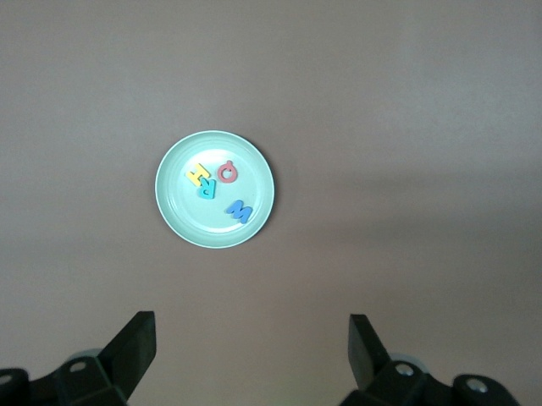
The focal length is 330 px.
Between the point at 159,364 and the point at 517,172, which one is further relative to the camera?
the point at 159,364

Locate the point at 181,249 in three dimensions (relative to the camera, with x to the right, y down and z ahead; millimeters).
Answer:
(-168, 77, 598)

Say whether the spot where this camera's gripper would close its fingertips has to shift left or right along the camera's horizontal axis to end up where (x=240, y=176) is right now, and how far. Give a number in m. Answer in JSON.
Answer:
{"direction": "left", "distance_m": 0.048}

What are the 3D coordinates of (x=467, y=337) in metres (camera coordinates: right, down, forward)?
(0.375, 0.255, 0.632)

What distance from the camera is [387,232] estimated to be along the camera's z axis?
594mm

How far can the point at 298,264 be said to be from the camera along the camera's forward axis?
0.604 meters

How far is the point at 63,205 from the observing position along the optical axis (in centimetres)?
58.1

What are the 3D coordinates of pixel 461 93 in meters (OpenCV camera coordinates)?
(0.319, -0.193, 0.554)

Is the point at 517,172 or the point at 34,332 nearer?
the point at 517,172

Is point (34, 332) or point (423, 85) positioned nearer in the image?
point (423, 85)

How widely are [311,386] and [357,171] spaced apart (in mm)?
433

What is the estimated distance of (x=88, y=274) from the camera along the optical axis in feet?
1.984

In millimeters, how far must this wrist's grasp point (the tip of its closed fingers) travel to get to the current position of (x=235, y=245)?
436

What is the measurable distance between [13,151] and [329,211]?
0.561 m

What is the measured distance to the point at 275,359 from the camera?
0.637 metres

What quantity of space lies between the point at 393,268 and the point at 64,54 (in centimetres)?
67.9

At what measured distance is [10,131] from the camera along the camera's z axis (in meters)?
0.559

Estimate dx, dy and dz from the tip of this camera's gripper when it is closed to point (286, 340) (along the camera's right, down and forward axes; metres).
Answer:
(0.035, 0.196, 0.466)

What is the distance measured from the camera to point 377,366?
11.4 cm

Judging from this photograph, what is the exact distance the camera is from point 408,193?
583 mm

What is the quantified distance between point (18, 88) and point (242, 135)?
384mm

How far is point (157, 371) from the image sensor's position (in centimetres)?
64.2

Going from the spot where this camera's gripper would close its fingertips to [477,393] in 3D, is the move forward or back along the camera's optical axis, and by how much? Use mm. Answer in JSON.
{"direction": "back", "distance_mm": 72}

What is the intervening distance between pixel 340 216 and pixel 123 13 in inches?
19.51

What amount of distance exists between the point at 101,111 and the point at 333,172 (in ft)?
1.349
